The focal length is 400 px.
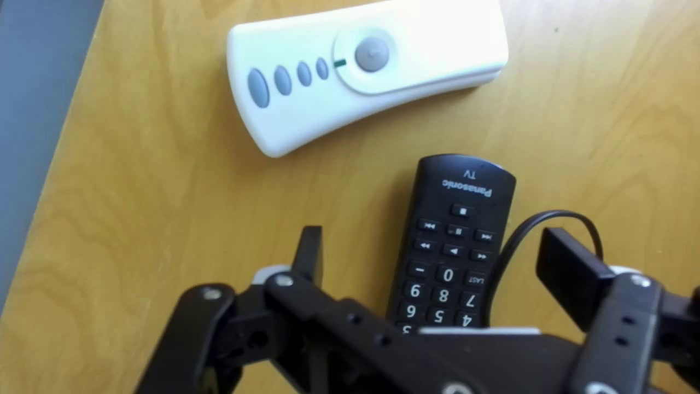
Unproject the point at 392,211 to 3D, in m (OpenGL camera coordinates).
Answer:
(0.023, -0.007, -0.221)

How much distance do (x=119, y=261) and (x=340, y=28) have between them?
16.2 cm

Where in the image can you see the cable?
(558, 213)

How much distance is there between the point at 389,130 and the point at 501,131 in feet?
0.208

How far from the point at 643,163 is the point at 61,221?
320mm

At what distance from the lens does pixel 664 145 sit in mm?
234

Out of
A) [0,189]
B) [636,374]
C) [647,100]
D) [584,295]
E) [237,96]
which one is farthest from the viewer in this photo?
[647,100]

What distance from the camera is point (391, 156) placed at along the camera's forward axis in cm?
21.8

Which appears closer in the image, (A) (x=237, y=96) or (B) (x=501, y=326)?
(A) (x=237, y=96)

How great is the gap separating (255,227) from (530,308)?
165mm

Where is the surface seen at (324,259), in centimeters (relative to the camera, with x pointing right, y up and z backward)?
(-1.5, -3.4, -21.9)

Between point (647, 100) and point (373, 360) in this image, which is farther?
point (647, 100)

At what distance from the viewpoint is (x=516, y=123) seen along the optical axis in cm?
22.3

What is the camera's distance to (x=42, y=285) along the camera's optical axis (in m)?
0.206

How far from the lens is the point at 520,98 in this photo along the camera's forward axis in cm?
22.2

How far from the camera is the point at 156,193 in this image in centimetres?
20.8

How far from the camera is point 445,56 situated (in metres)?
0.184

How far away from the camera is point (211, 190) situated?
0.210 metres
